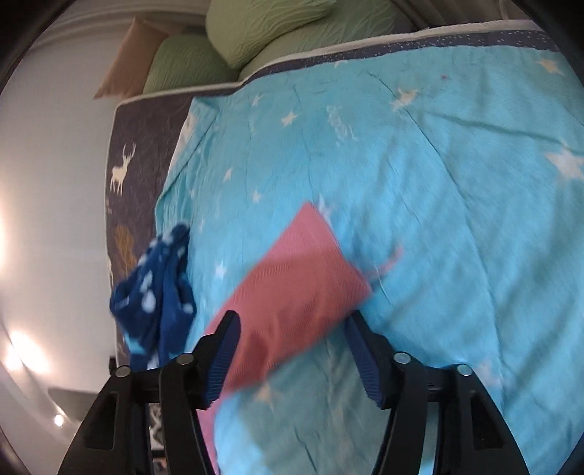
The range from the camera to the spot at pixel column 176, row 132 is 59.5 cm.
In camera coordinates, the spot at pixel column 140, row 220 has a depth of 77.1 cm.
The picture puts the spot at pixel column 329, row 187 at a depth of 13.8 cm.
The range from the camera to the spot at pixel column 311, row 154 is 16.2 cm.
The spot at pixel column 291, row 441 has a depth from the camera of 10.3 cm.
